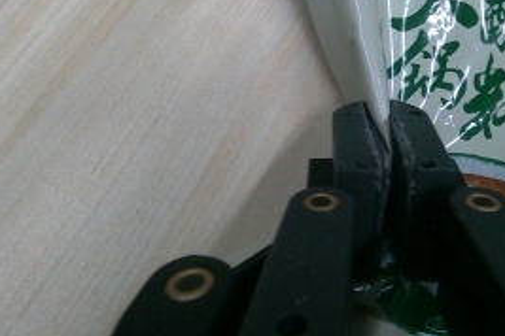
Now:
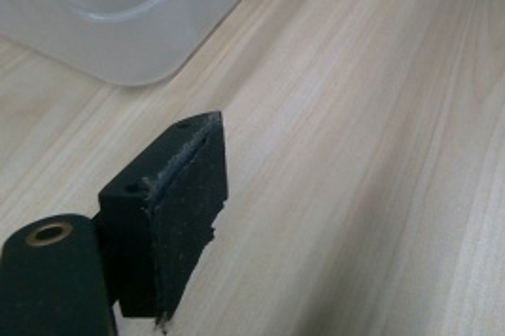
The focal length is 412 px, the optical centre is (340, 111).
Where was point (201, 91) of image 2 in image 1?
out of view
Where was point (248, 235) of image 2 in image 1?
[277, 111]
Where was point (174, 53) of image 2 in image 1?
out of view
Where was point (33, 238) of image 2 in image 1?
on the gripper
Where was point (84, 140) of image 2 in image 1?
out of view
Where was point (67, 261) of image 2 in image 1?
on the gripper
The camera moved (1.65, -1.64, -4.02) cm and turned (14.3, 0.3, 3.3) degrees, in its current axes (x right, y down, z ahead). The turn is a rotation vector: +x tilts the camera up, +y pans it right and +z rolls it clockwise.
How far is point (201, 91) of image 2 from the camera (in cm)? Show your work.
Same point in image 1: out of view, so can't triangulate
Depth: about 18.4 cm
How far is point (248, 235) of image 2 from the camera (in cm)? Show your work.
Same point in image 1: (277, 111)
Lens distortion: small
With the camera's turn undone = (277, 111) rotated by (-14.3, -0.3, -3.3) degrees = (276, 220)
Disparity in x = 276 - 248 = 28 px
Pixels from centre = 276 - 340 = -64 px
Depth = (focal length * move right - pixels from centre * move ahead) / disparity = (412 * 1.65 - (-64) * (-4.02)) / 28 = (679.8 - 257.28) / 28 = 422.52 / 28 = 15.1 cm
